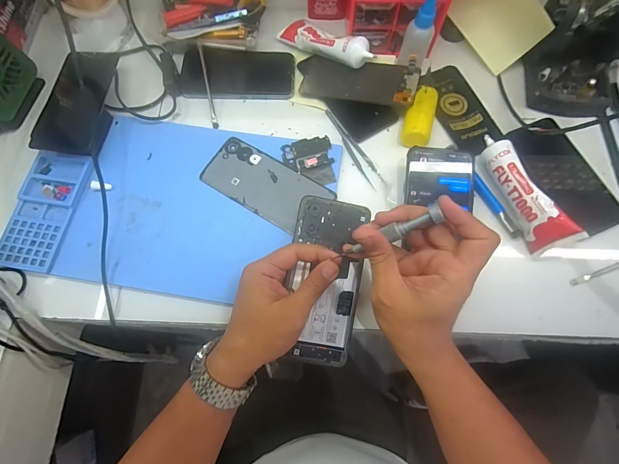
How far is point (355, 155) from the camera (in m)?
0.431
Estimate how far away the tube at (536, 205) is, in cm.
38.5
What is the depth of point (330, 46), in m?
0.439
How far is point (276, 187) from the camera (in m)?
0.406
